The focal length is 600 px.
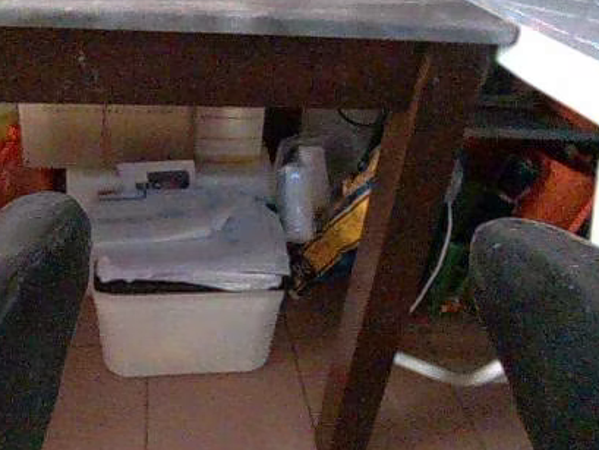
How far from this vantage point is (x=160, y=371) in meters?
1.03

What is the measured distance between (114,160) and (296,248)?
0.37 meters

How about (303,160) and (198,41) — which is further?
(303,160)

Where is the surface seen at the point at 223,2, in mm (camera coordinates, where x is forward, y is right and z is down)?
(496, -65, -191)

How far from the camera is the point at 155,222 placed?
95.2 cm

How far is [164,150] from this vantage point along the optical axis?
1034 mm

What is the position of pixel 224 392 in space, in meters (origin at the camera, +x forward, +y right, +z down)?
(1.023, -0.128, 0.285)

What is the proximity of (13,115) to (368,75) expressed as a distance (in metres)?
0.70

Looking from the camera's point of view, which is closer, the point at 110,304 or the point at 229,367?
the point at 110,304

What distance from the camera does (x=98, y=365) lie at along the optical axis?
1.03m

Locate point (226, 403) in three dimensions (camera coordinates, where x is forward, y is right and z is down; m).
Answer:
(1.004, -0.124, 0.299)

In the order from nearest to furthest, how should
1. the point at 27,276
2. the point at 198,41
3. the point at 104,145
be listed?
the point at 27,276
the point at 198,41
the point at 104,145

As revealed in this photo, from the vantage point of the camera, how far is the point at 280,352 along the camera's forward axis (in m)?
1.11

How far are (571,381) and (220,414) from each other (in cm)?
96.6

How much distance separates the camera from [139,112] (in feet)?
3.21

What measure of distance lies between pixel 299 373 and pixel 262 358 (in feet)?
0.24

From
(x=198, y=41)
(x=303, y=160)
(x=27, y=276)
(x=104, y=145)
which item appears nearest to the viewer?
(x=27, y=276)

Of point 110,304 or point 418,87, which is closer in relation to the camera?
point 418,87

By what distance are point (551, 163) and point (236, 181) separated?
0.54 m

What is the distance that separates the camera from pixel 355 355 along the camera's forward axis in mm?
794

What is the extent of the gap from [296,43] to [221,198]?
0.55m

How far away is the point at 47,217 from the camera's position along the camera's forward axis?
86 millimetres

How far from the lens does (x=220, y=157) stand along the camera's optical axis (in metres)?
1.10
